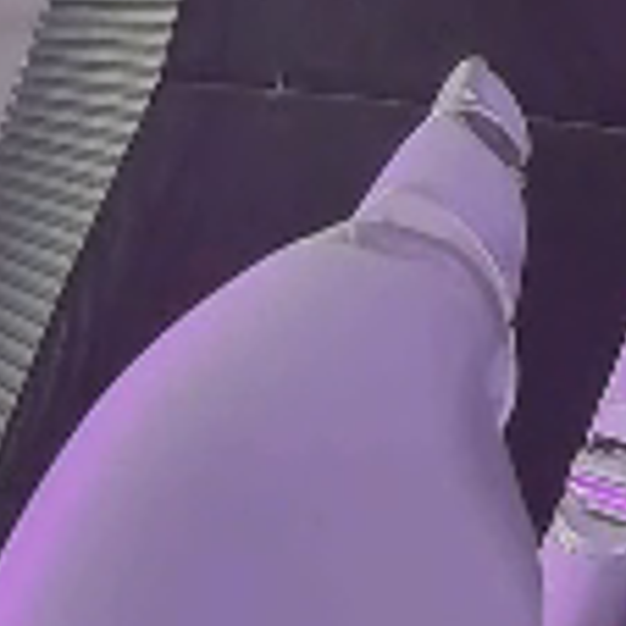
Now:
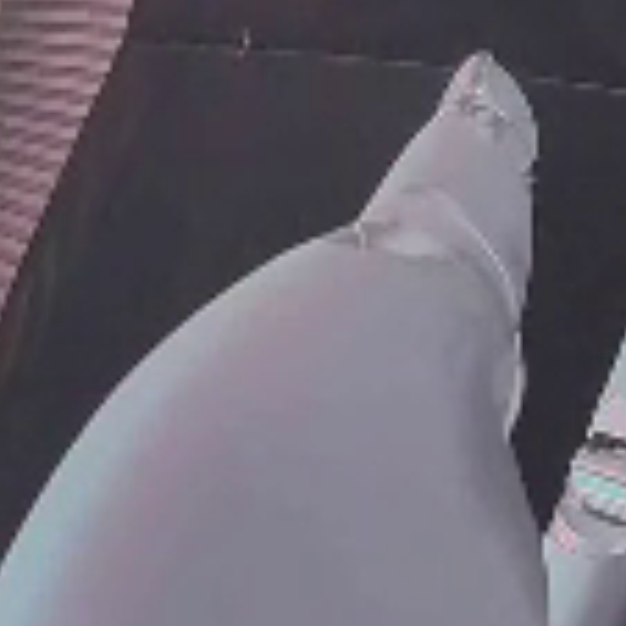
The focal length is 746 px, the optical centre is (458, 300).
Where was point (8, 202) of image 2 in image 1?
[46, 238]
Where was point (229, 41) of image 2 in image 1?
[265, 84]
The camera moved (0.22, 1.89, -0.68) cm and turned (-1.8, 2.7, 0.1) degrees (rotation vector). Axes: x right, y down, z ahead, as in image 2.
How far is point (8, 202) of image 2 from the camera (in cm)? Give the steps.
In image 1: (46, 238)
Lens distortion: too large to triangulate
Depth by eye ≈ 131.3 cm
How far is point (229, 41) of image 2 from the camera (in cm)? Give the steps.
In image 1: (265, 84)
Lens distortion: too large to triangulate
Depth by eye ≈ 100.0 cm
